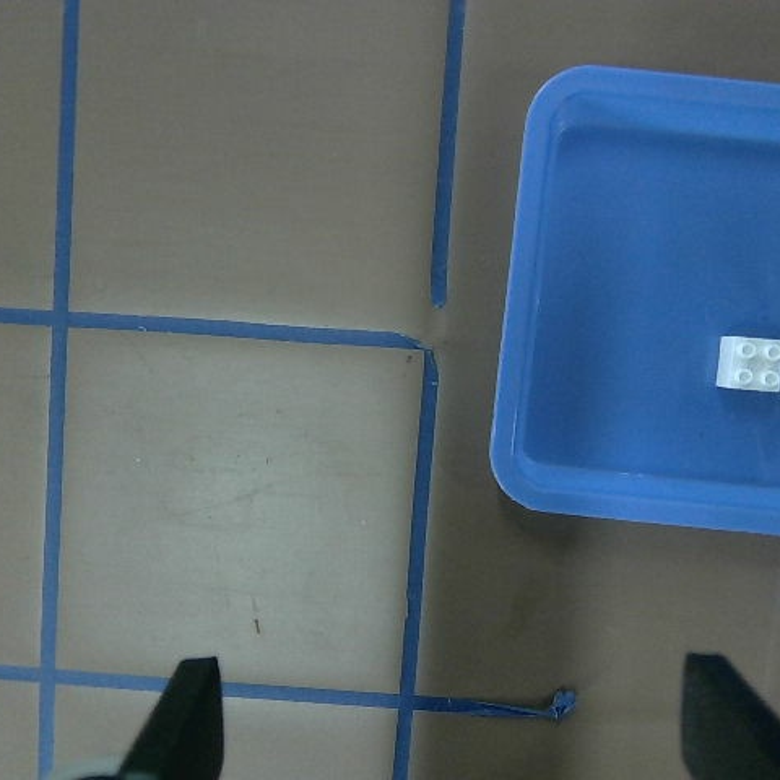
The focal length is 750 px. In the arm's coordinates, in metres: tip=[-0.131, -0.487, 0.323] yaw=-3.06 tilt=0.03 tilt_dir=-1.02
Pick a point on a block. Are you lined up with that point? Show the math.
Block: pixel (748, 361)
Where the gripper would land: (424, 442)
Gap right in the picture ≈ 0.198 m
Gap up in the picture ≈ 0.051 m
Picture right, in the arm's axes = (cos(yaw), sin(yaw)) = (cos(-3.06), sin(-3.06)) = (-0.997, -0.082)
Picture up, in the arm's axes = (-sin(yaw), cos(yaw)) = (0.082, -0.997)
Move = gap right * picture right + gap up * picture up = 0.198 * (-0.997, -0.082) + 0.051 * (0.082, -0.997) = (-0.193, -0.067) m
Goal = tip + move = (-0.131, -0.487) + (-0.193, -0.067) = (-0.324, -0.554) m
Distance to move = sqrt((-0.193)^2 + (-0.067)^2) = 0.204 m
Lined up (within 0.02 m)? 0.204 >= 0.02, so no
